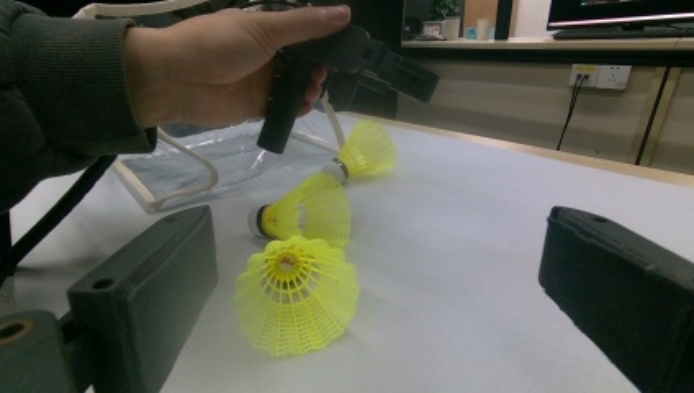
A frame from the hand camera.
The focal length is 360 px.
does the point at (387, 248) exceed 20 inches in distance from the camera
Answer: Nope.
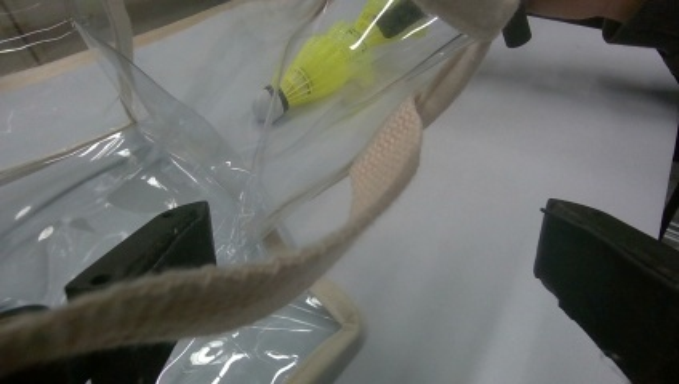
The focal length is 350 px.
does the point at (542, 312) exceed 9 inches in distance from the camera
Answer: Nope.
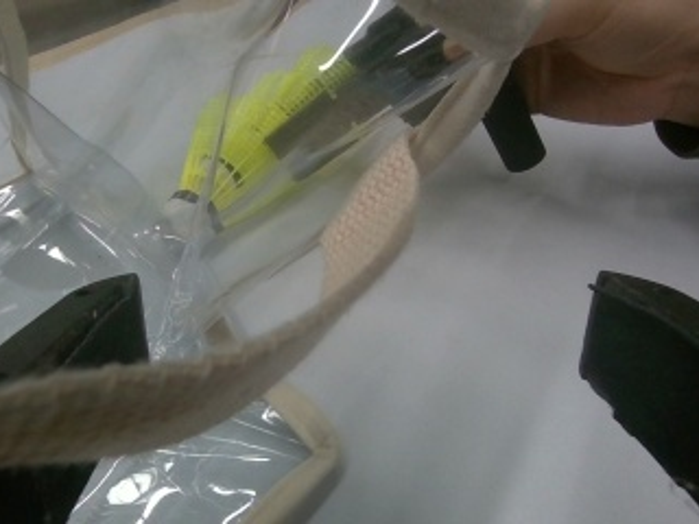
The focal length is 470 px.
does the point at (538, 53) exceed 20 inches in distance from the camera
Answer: Nope.
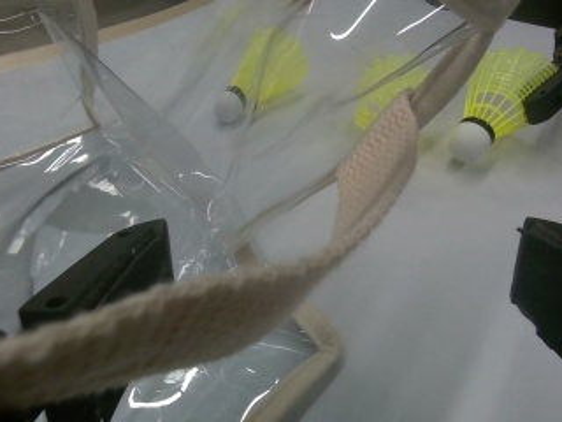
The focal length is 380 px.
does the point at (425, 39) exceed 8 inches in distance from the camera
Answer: Yep.
